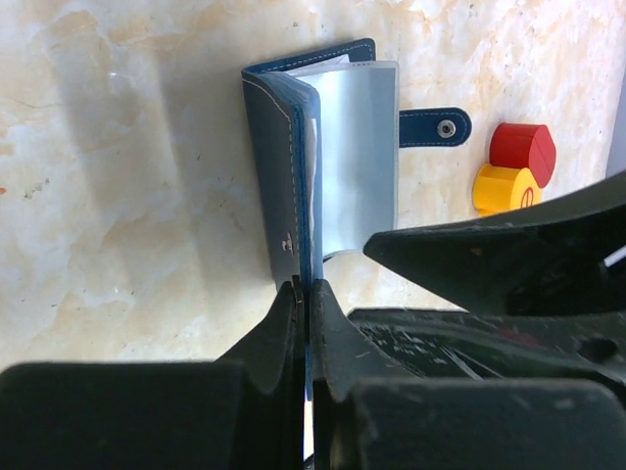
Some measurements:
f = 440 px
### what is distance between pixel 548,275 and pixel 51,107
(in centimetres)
19.0

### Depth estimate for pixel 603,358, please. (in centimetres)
12.1

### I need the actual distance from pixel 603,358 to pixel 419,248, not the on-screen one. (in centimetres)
7.9

